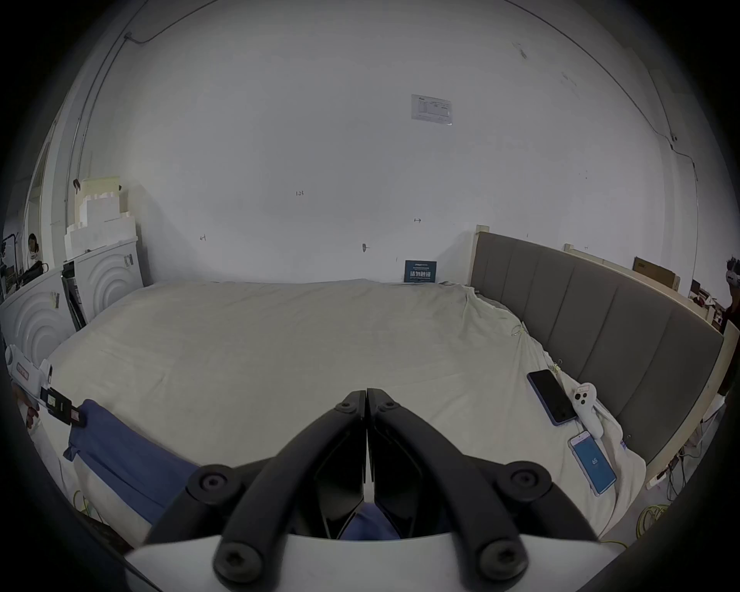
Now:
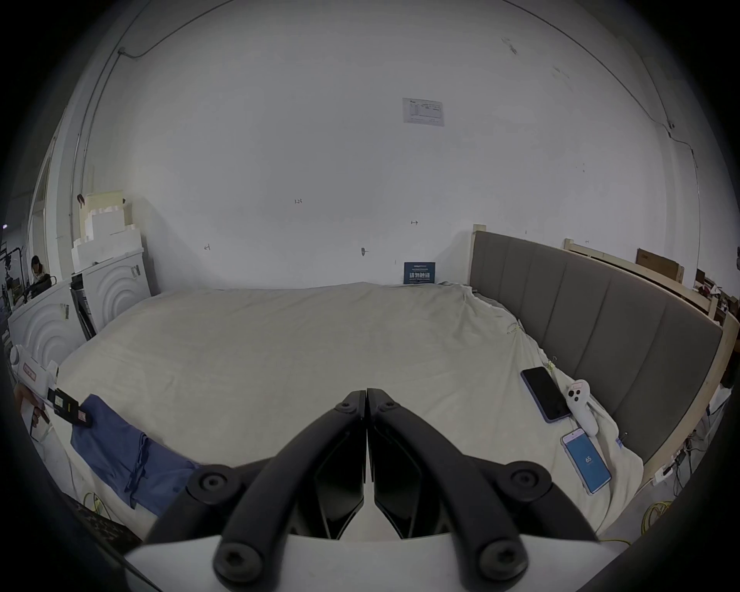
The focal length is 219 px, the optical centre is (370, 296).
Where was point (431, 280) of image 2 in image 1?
[432, 279]
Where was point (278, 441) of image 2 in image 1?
[279, 446]
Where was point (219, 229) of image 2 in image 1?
[216, 220]
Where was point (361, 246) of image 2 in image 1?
[362, 242]
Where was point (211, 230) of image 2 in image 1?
[207, 220]
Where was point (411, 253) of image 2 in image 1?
[412, 252]
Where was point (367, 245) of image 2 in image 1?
[367, 241]
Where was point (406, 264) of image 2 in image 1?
[407, 262]
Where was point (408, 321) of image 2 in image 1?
[411, 320]
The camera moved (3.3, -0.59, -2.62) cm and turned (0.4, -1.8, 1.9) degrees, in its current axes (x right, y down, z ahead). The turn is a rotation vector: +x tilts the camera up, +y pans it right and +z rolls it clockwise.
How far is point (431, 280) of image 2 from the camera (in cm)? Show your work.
Match in image 1: (432, 279)
Lens distortion: small
Corrected for the turn = (432, 279) rotated by (-0.4, 1.8, -1.9) degrees = (439, 278)
Shift in x = 439 - 431 = 8 px, too small to triangulate
Estimated depth ≈ 121.3 cm
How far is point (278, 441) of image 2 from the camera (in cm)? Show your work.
Match in image 1: (279, 446)
Lens distortion: too large to triangulate
Estimated depth ≈ 32.5 cm
